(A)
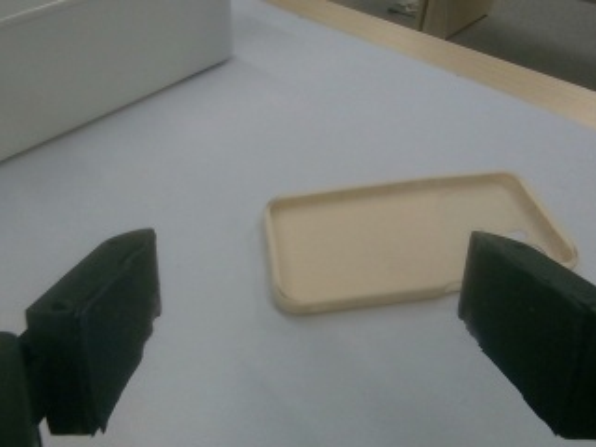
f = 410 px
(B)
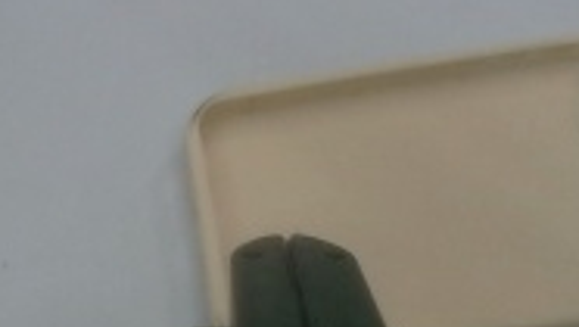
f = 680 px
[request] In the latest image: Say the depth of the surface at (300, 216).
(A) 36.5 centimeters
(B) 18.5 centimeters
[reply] B
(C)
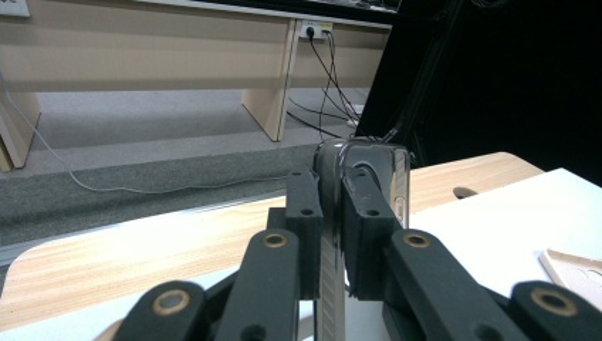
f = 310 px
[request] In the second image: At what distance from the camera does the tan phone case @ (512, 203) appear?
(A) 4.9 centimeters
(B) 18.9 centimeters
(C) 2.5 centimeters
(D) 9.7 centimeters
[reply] B
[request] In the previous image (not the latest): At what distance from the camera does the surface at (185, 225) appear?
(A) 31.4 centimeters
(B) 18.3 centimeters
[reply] B
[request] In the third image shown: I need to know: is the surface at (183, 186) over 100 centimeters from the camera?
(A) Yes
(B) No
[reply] A
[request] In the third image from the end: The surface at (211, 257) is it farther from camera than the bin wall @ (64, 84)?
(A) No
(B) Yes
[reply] A
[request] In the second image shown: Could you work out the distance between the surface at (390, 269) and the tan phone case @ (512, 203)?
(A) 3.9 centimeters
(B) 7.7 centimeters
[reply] A
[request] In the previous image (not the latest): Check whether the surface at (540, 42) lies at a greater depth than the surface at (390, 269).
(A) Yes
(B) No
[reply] A
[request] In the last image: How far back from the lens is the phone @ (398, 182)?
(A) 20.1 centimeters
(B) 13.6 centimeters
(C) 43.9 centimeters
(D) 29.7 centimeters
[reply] B
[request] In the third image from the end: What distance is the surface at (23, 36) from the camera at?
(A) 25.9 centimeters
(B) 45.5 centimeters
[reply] A
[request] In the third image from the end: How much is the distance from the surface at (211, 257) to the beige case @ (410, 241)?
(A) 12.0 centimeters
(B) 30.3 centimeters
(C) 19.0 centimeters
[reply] A
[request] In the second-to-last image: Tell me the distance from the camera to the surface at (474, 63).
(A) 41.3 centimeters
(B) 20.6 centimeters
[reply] B
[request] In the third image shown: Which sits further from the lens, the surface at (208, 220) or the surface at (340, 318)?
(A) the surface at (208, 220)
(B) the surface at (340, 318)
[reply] A
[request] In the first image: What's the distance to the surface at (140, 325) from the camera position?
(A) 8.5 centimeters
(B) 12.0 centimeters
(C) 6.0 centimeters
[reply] A
